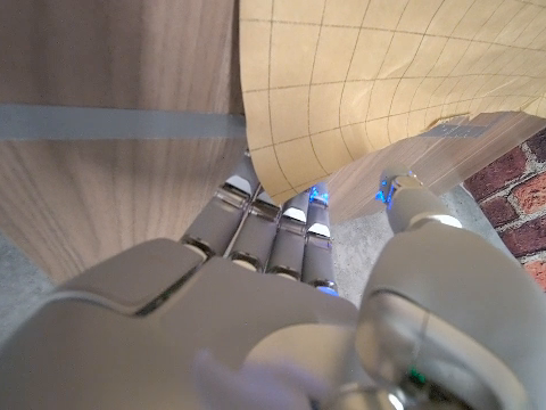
How much is the distance from point column 27, row 104 to point column 19, row 66 (cm)? Answer in JSON.
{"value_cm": 1.4}
Quick one: depth of point column 142, row 213 (cm)? Answer in JSON.
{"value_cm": 17.6}
Let me know the depth of point column 19, row 66. Answer in cm. Answer in JSON.
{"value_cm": 9.1}
How much more depth does point column 512, row 112 have than point column 486, row 65 (cm)? Answer in JSON.
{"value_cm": 7.5}
Compared with point column 27, row 104, is point column 386, row 112 closer to the camera? Answer in JSON.
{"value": false}
Find the depth of point column 206, row 27. Answer in cm. Answer in JSON.
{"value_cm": 9.6}
